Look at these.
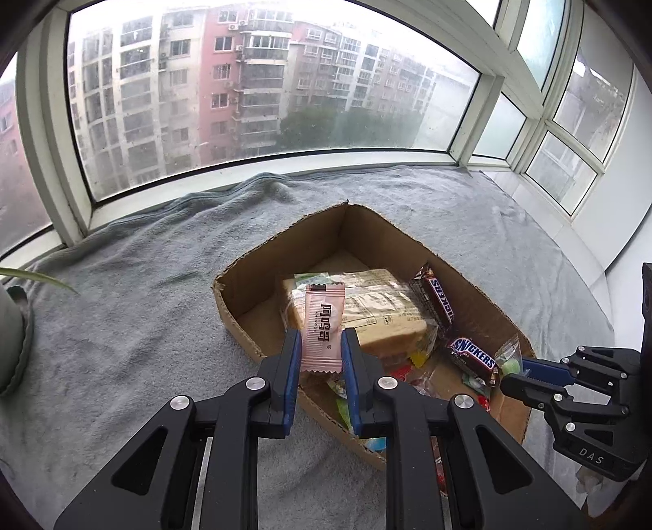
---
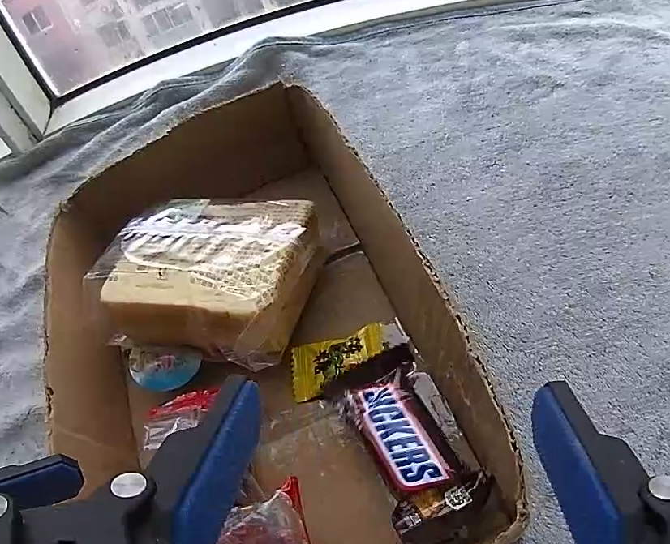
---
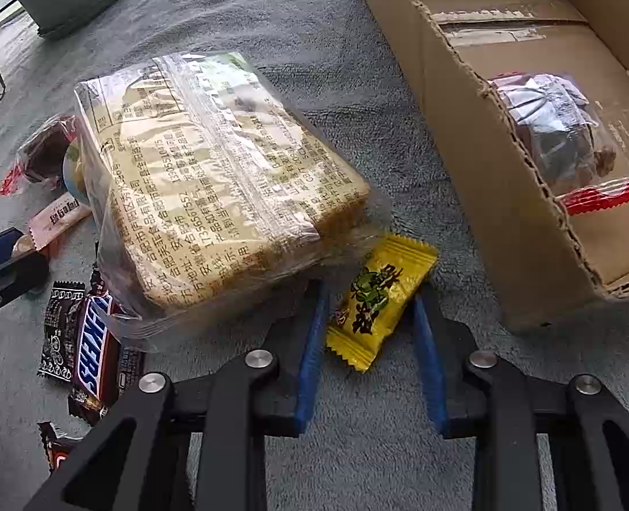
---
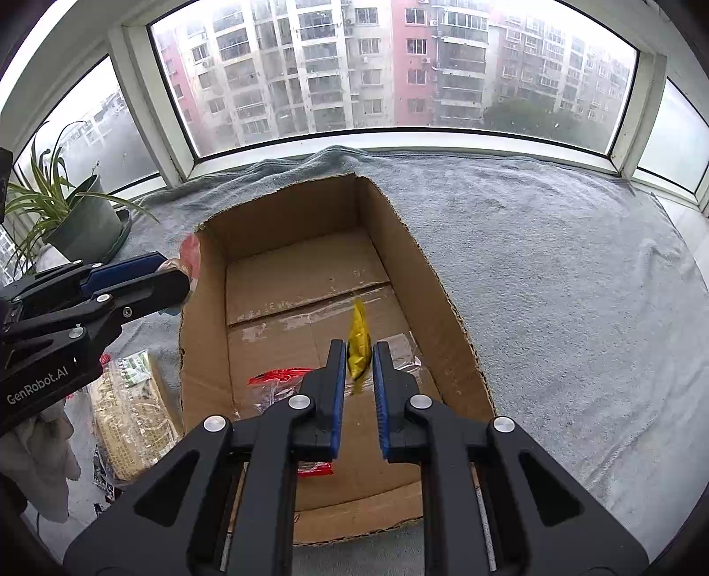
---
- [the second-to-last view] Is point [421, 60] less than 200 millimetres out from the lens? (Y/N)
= Y.
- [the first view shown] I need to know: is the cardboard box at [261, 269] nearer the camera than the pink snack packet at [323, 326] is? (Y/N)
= N.
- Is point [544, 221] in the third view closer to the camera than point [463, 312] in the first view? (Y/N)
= Y.
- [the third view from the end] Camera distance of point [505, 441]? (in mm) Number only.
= 141
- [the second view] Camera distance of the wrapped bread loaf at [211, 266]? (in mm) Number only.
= 221
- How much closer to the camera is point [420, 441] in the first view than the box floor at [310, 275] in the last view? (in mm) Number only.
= 196
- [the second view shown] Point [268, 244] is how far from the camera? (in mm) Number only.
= 225
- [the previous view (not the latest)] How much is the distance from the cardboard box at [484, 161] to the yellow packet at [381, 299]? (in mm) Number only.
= 55
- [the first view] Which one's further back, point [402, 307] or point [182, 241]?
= point [182, 241]
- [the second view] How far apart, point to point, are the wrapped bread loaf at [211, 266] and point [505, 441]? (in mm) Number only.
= 145
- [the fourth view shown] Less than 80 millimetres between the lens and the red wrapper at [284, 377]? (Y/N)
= N.
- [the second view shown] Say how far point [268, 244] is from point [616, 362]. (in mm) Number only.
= 167
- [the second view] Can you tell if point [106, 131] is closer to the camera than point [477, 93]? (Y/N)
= N.
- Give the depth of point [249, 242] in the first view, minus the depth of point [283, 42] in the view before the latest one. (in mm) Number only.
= 91
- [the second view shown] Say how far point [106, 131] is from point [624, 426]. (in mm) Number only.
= 452
